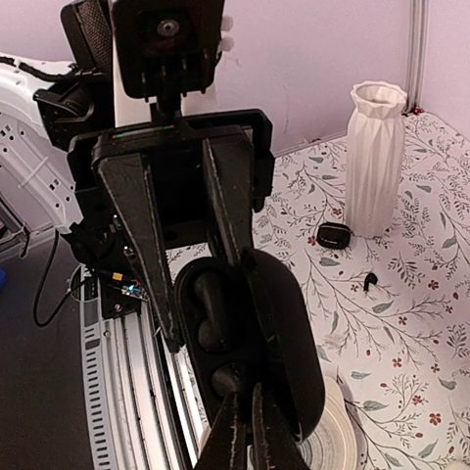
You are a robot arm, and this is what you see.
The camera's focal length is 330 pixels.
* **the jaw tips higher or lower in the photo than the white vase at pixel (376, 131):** lower
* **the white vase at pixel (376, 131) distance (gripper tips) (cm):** 36.3
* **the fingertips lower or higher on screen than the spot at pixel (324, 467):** higher
